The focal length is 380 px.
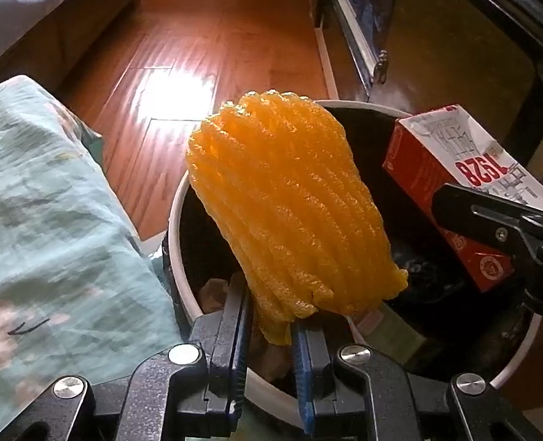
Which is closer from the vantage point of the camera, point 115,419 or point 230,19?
point 115,419

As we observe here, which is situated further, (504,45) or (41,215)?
(504,45)

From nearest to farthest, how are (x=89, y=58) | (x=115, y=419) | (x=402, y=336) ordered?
(x=115, y=419), (x=402, y=336), (x=89, y=58)

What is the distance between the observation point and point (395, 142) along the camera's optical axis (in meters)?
0.168

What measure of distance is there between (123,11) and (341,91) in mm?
1243

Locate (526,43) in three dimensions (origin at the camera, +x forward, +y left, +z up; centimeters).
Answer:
(21.2, -19.1, 12.7)

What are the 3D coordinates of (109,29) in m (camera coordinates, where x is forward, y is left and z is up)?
(1.372, 0.701, 0.806)

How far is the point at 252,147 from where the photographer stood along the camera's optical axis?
10.7 cm

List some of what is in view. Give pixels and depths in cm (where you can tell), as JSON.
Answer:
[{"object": "white-rimmed round trash bin", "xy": [179, 238], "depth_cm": 16.7}, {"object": "orange foam fruit net", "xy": [292, 214]}]

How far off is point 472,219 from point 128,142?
977 mm

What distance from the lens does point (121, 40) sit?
1.313 metres

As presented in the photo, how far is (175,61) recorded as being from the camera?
1.230m

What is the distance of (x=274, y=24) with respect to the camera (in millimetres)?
1444

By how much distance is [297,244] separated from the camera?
0.099m

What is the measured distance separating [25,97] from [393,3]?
0.493 metres

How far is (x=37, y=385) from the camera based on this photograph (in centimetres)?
14.7

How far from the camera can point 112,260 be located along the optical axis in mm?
193

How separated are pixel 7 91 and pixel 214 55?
109.3 centimetres
